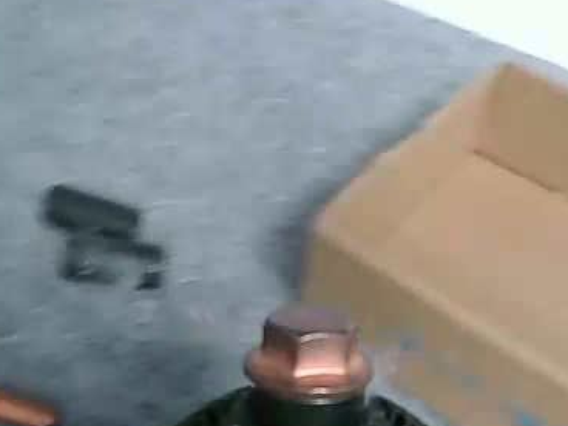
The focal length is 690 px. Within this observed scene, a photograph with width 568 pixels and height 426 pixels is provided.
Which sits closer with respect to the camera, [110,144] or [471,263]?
[471,263]

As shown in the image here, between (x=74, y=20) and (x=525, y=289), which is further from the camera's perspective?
(x=74, y=20)

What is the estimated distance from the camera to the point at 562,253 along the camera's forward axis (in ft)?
1.001

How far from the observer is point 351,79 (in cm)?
39.1

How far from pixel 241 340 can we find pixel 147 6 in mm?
241

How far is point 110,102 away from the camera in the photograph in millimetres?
350

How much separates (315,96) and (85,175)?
12.9 centimetres

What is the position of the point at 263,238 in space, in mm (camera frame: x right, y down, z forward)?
(-9, 11, 294)

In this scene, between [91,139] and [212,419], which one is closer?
[212,419]

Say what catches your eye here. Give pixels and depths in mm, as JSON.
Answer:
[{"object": "copper bolt", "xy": [309, 354], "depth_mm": 109}]

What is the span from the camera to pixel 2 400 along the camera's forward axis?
0.730 ft

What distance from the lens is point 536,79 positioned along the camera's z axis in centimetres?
31.4

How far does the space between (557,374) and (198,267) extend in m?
0.143

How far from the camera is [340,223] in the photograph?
0.797ft

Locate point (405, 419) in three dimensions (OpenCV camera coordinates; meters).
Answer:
(0.020, 0.035, 0.114)

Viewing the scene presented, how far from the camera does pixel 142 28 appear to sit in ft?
1.321

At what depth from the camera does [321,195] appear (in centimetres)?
31.8

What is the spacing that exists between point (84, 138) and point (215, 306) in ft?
0.371
